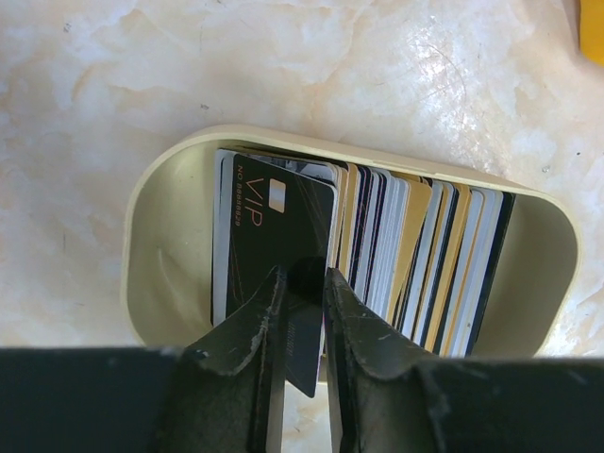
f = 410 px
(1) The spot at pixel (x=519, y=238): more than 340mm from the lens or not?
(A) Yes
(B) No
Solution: B
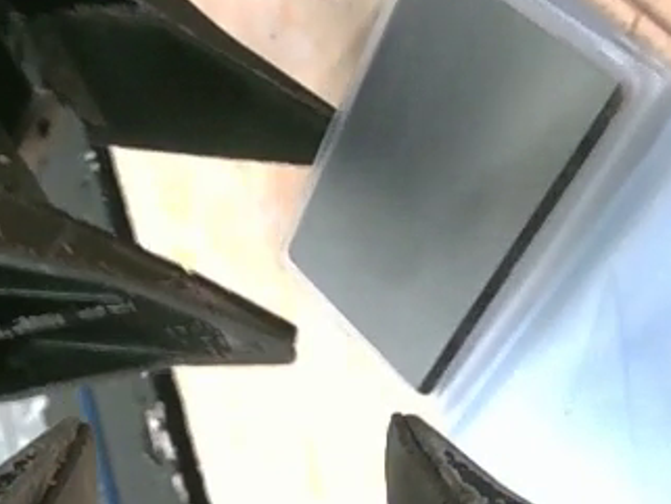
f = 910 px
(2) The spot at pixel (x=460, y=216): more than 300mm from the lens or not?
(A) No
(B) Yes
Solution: A
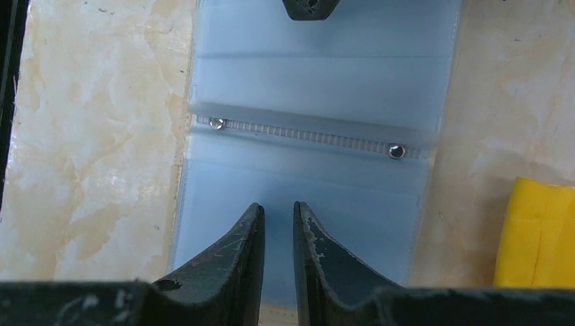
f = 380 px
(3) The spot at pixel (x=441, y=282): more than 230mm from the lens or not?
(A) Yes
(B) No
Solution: B
